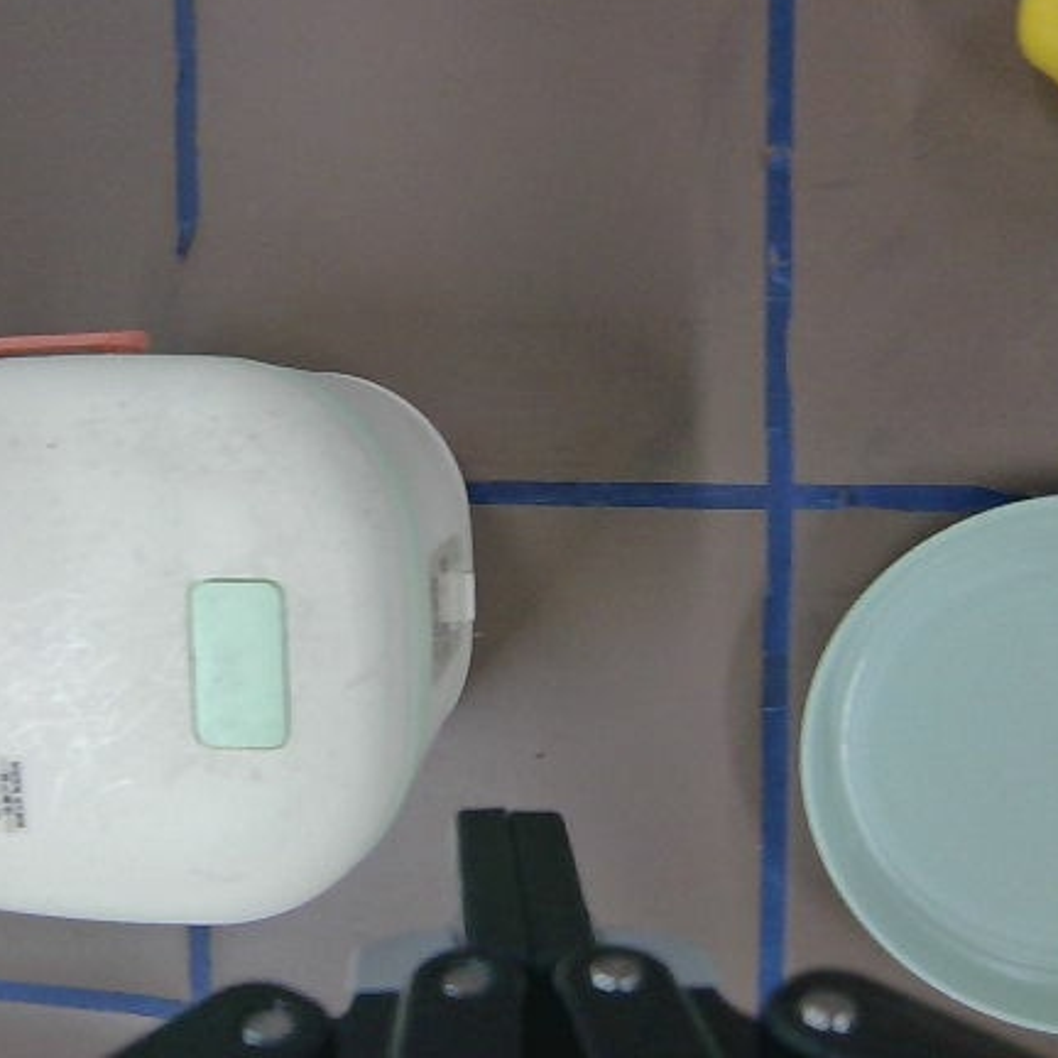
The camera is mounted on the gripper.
> What is the longest dimension of the button @ column 236, row 615? (in centimetres)
4.4 centimetres
> Width across the button @ column 236, row 615, please. (in centimetres)
2.5 centimetres
